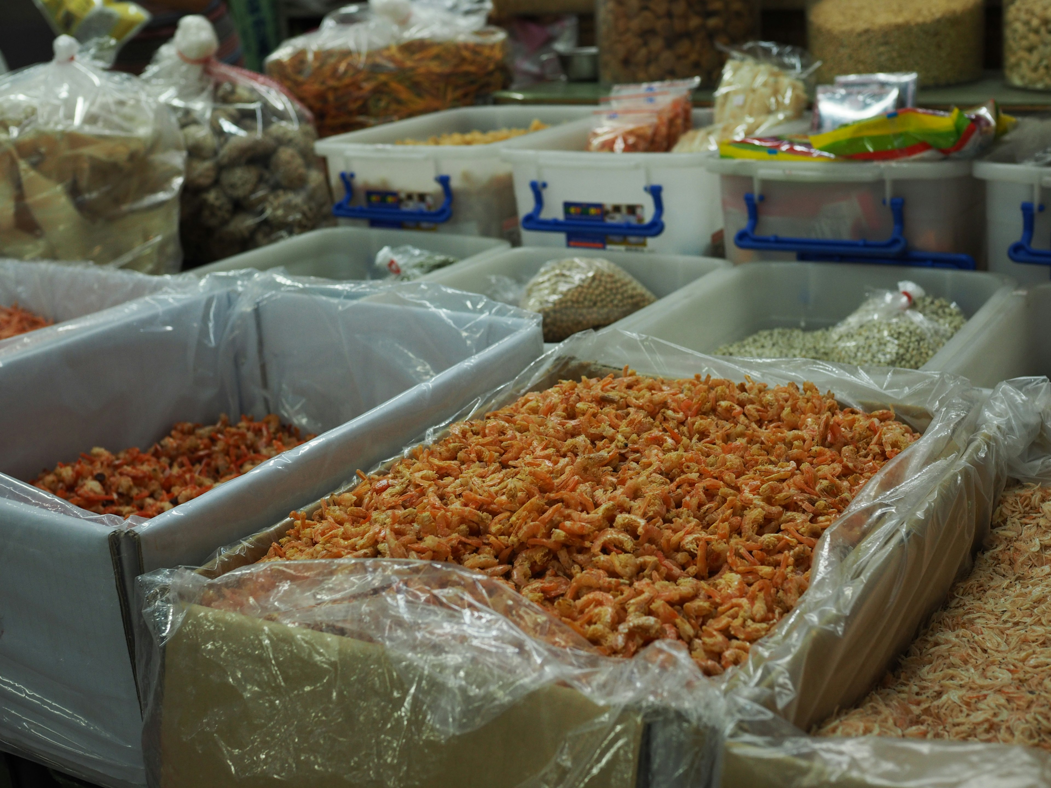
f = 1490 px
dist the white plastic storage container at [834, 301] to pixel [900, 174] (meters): 0.2
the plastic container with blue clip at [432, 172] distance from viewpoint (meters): 1.9
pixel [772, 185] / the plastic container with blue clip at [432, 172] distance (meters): 0.5
